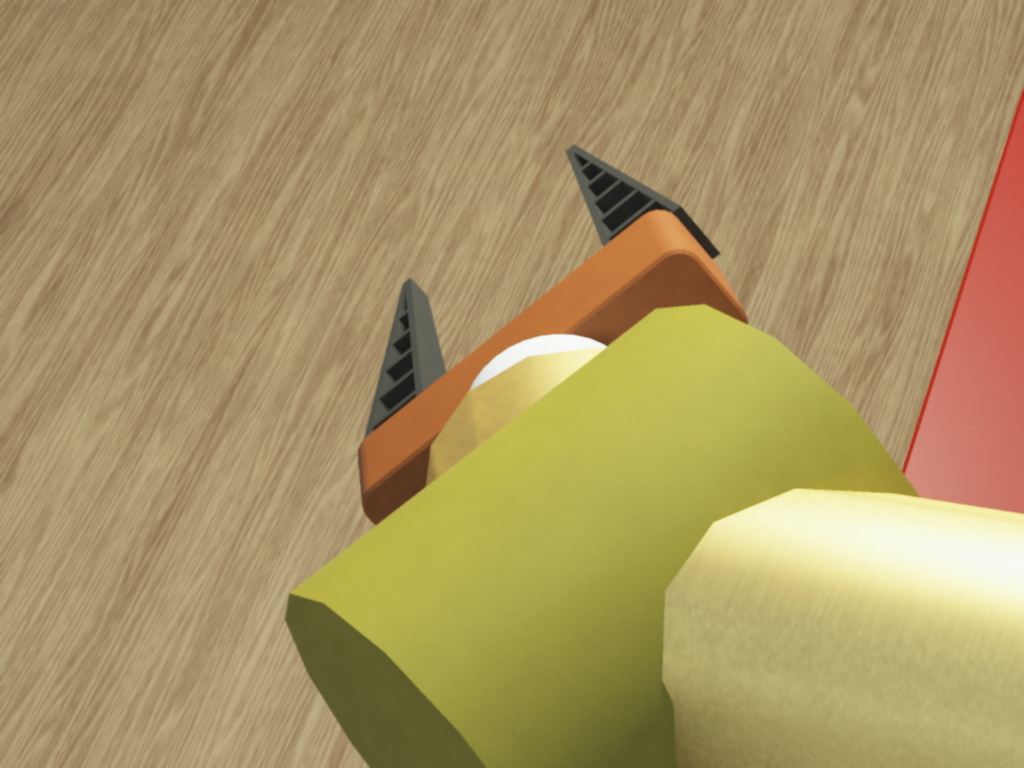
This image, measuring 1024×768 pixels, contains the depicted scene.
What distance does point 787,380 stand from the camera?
429 mm

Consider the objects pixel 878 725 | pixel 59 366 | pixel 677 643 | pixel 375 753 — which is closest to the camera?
pixel 878 725

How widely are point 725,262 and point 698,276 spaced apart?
165.0 centimetres

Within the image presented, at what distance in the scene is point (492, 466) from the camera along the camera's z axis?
43.2cm

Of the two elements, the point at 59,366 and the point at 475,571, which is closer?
the point at 475,571

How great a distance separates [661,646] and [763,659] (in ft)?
0.076

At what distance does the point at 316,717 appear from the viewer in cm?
190.1

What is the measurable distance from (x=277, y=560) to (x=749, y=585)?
1.625 metres

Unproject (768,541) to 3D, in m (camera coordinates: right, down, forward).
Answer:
(0.053, 0.032, 0.403)

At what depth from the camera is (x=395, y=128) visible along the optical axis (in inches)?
89.93

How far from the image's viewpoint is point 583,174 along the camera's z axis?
2.181 feet

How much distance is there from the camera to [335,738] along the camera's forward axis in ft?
6.200

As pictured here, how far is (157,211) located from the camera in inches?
87.55

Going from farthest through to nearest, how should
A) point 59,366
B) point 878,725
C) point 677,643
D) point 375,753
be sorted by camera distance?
1. point 59,366
2. point 375,753
3. point 677,643
4. point 878,725

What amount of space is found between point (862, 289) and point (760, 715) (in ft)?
5.940

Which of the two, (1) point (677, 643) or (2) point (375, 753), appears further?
(2) point (375, 753)

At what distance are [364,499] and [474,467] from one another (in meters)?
0.128

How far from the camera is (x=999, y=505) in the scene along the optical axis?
3.421 ft

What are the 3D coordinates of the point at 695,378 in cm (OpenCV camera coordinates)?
(4.1, -0.1, 43.3)

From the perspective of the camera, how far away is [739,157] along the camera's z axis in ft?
7.408

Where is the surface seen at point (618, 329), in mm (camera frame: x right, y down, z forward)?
(30, -15, 548)

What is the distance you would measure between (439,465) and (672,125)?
182.9 centimetres
